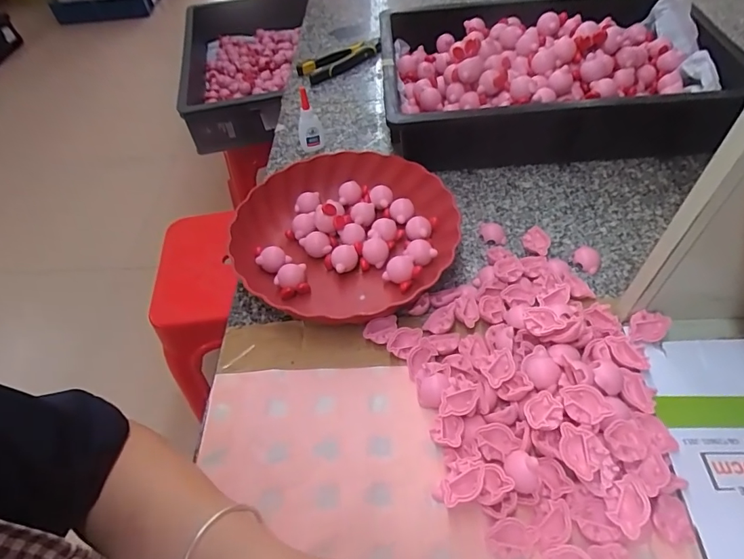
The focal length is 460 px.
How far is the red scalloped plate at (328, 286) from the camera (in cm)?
51.0
